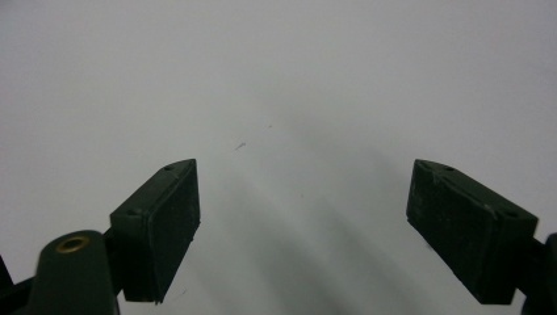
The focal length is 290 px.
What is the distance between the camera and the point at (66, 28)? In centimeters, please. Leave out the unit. 20.4
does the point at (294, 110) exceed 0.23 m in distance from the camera no
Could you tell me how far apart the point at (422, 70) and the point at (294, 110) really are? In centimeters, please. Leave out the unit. 7.8
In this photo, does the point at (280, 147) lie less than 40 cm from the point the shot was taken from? yes
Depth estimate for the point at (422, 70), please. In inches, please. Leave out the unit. 6.5
